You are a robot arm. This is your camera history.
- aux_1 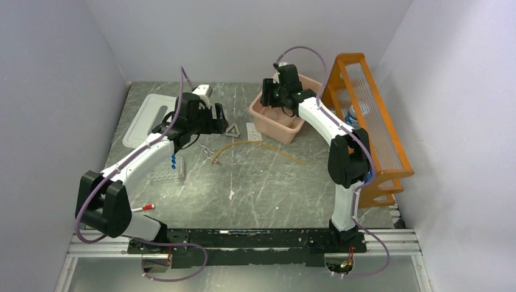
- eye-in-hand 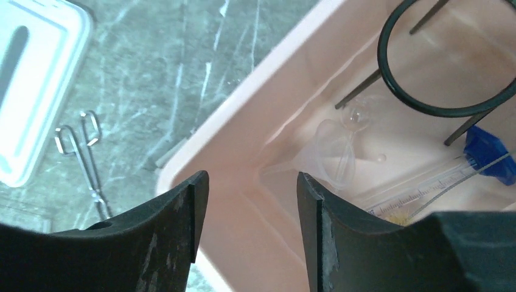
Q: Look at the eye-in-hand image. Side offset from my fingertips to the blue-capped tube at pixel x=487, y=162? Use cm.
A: 19.3 cm to the right
